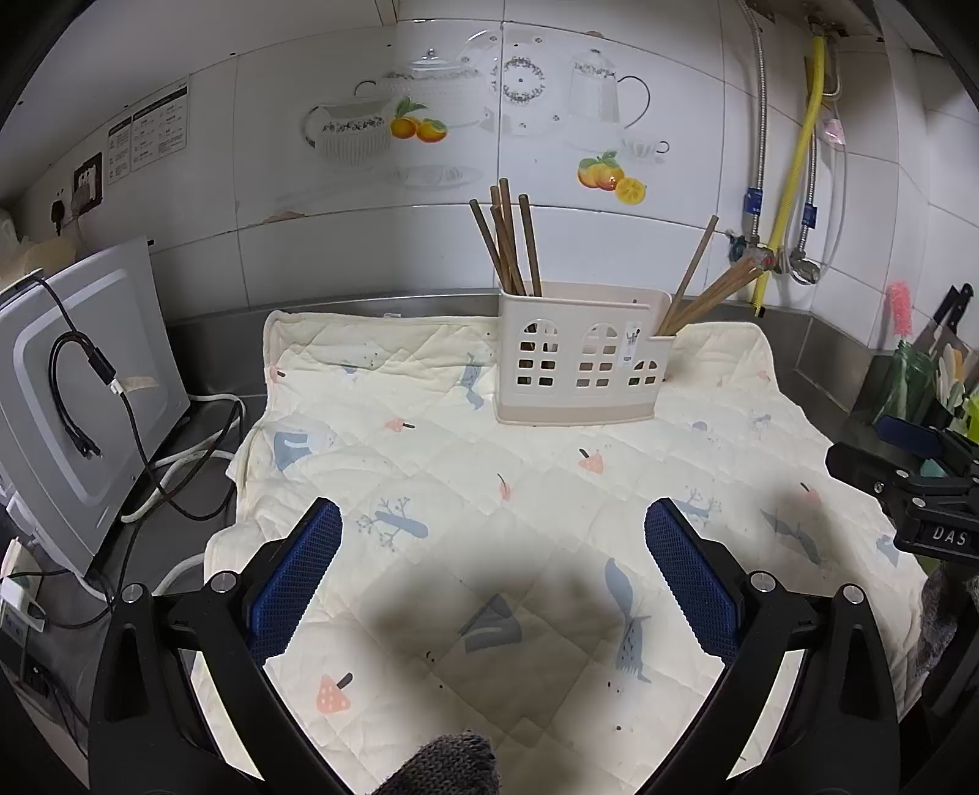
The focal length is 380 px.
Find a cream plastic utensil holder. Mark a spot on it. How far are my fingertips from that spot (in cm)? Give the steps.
Where the fingertips would meet: at (492, 493), depth: about 13.1 cm
Cream plastic utensil holder: at (579, 354), depth: about 37.0 cm
Forward = object depth - fingertip depth = 37.0 - 13.1 = 23.9 cm
Right of the fingertips: about 8.7 cm
Down from the fingertips: about -7.5 cm
Distance = sqrt(forward^2 + right^2 + down^2) = sqrt(23.9^2 + 8.7^2 + (-7.5)^2) = 26.5 cm
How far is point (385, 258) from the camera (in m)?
0.427
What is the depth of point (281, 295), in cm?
42.3
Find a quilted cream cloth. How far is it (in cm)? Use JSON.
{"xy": [494, 594], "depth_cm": 23.9}
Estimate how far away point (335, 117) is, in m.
0.320
